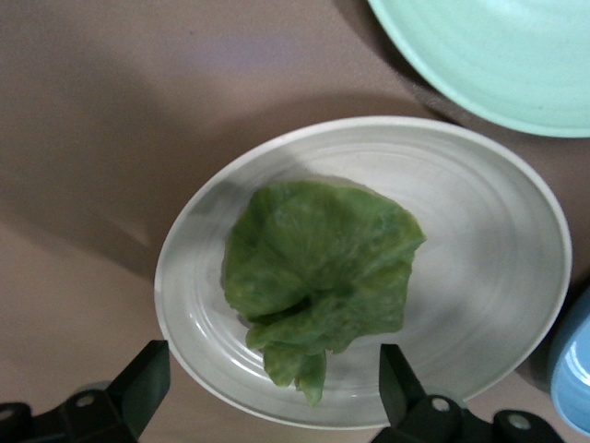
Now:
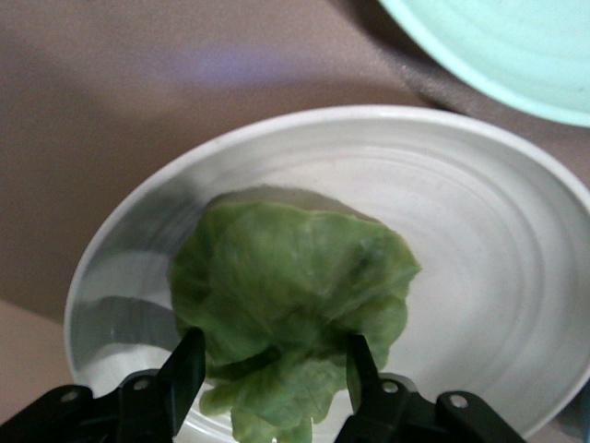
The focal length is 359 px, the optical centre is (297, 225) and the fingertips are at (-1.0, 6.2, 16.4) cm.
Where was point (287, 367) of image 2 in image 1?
[318, 310]
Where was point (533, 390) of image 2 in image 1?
[508, 342]
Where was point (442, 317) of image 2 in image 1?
[439, 279]
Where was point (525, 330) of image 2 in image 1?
[503, 293]
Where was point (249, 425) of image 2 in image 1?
[278, 362]
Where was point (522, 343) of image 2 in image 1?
[500, 303]
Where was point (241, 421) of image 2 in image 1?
[272, 358]
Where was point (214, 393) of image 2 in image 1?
[257, 331]
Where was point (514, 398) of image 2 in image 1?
[494, 349]
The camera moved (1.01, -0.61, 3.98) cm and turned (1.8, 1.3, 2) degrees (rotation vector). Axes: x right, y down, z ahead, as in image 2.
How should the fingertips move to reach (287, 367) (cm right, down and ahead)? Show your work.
Match in image 1: (318, 310)
Lens distortion: small
Without the rotation = (318, 310) rotated by (-1.8, -1.3, -2) degrees = (313, 321)
Parallax in y = 321 - 367 = -46 px
Pixels from centre = 321 - 225 = 96 px
Depth = (focal length · move down - pixels from centre · move ahead) / parallax = (359 · (-0.61) - 96 · 3.98) / (-46) = (-218.99 - 382.08) / (-46) = -601.07 / (-46) = 13.1 cm
Right of the camera = (x - centre x) · depth / focal length = (287 - 297) · 13.1 / 359 = -0.4 cm
Down from the camera = (y - centre y) · depth / focal length = (367 - 225) · 13.1 / 359 = 5.2 cm
Offset = (right, down, depth) - fingertips = (-0.4, 5.2, 13.1) - (-1.0, 6.2, 16.4) = (0.6, -1.0, -3.3) cm
Between the fingers? maybe
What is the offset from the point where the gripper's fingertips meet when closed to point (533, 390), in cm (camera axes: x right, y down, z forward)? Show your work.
Match in image 1: (508, 342)
Lens distortion: small
Without the rotation = (508, 342) rotated by (-1.8, -1.3, -2) degrees = (503, 346)
Parallax in y = 346 - 390 = -44 px
Pixels from centre = 346 - 225 = 121 px
Depth = (focal length · move down - pixels from centre · move ahead) / parallax = (359 · (-0.61) - 121 · 3.98) / (-44) = (-218.99 - 481.58) / (-44) = -700.57 / (-44) = 15.9 cm
Right of the camera ≈ 10.6 cm
Down from the camera ≈ 7.4 cm
Offset = (right, down, depth) - fingertips = (10.6, 7.4, 15.9) - (-1.0, 6.2, 16.4) = (11.6, 1.2, -0.5) cm
Between the fingers? no
